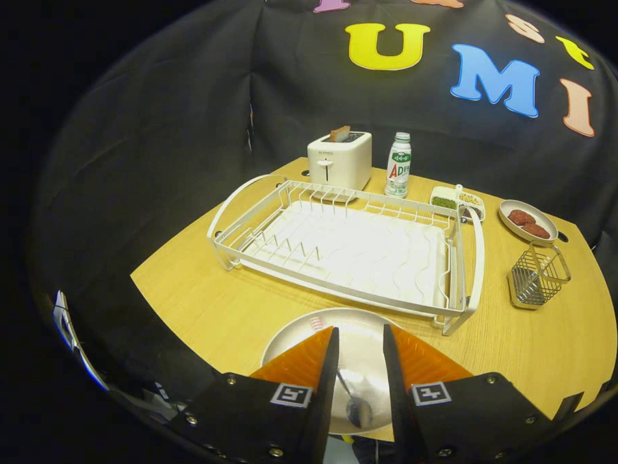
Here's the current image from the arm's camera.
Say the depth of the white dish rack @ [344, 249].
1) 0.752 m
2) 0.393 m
2) 0.393 m
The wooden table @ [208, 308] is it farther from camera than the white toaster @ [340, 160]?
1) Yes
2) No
2) No
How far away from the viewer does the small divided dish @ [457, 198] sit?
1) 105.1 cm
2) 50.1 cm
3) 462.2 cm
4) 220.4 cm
2) 50.1 cm
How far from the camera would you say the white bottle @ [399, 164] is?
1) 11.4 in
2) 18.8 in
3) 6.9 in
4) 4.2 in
2) 18.8 in
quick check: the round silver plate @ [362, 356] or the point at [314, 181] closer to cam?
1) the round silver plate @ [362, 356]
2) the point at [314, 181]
1) the round silver plate @ [362, 356]
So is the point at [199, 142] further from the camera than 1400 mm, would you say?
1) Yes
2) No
2) No
